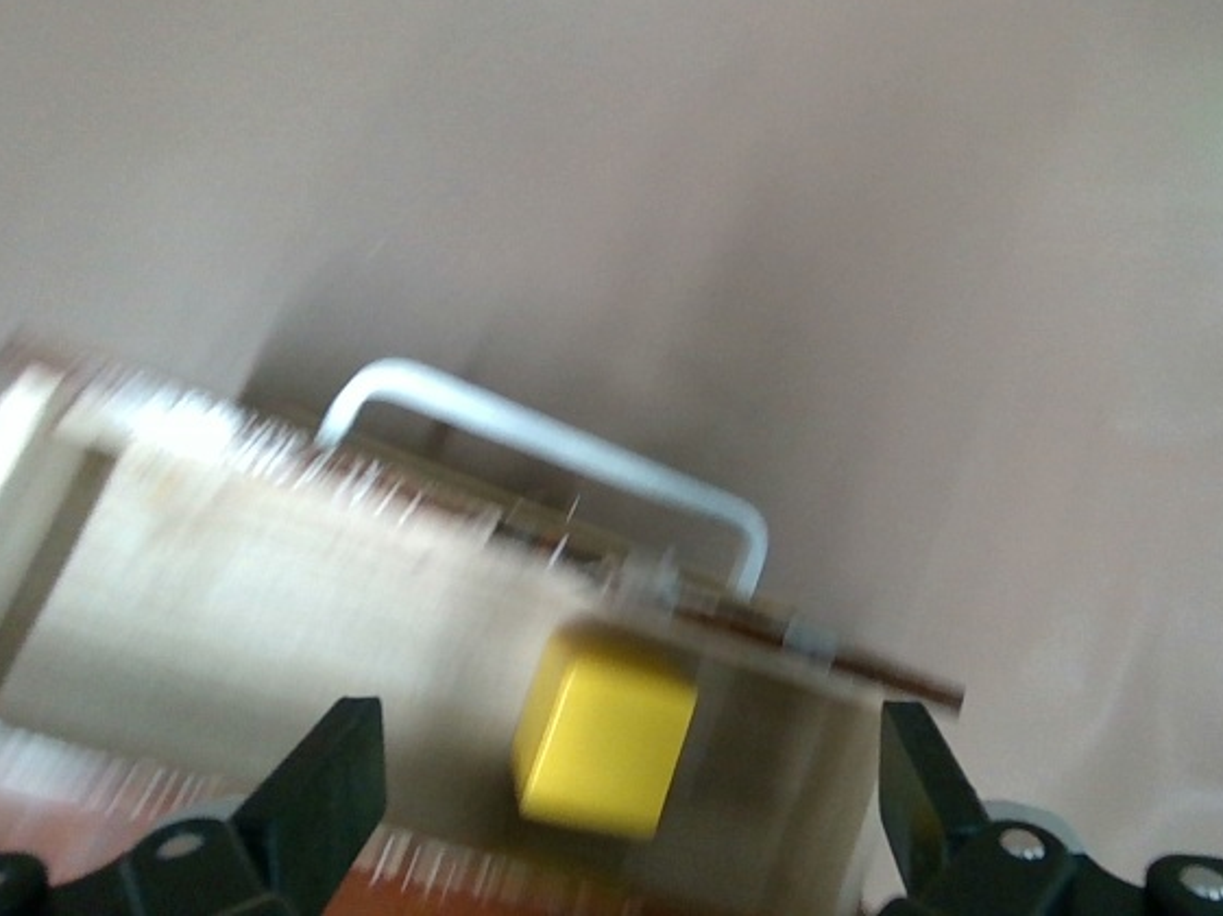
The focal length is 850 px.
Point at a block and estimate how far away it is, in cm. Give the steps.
Pixel: (609, 707)
Edges: (572, 827), (630, 637)
Apparent size = sqrt((630 - 572)**2 + (827 - 637)**2) = 199 px
Physical size ~ 6.6 cm
Distance from the camera = focal length * physical size / apparent size = 850 * 6.6 / 199 = 28.2 cm
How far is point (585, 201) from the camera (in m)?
0.463
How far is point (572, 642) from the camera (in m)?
0.305
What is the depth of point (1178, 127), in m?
0.581
